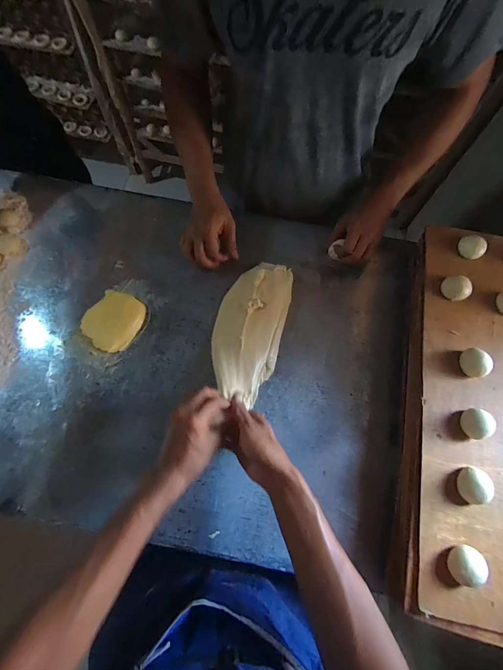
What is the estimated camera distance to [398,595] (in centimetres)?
41.0

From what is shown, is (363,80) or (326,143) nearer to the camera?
(363,80)

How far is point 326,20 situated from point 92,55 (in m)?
1.398

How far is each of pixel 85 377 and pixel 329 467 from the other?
0.442 metres

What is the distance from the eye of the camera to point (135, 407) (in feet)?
1.723

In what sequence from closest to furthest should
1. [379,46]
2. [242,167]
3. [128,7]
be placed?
[379,46], [242,167], [128,7]

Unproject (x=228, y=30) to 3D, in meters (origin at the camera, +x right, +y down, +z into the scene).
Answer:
(-0.034, -0.445, 0.452)

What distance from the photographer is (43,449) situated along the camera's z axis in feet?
1.663

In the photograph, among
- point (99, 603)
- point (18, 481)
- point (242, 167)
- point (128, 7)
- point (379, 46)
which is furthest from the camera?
point (128, 7)

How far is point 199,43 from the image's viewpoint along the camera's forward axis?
490 millimetres

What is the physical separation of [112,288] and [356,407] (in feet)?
1.659

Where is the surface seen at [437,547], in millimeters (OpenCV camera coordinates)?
(248, 283, 411)

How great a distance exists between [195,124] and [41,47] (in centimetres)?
141.7

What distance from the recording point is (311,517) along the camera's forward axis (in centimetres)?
36.6

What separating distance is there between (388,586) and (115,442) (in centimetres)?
46.0

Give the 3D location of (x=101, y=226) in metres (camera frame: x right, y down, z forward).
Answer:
(-0.319, -0.230, 0.656)

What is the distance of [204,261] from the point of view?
0.595 metres

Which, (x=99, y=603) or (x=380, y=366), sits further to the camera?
(x=380, y=366)

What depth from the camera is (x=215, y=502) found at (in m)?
0.482

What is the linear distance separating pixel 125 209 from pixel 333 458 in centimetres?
64.5

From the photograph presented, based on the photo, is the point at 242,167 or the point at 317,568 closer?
the point at 317,568

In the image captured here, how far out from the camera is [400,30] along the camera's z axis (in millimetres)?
414

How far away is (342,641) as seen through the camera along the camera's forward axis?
0.313 m
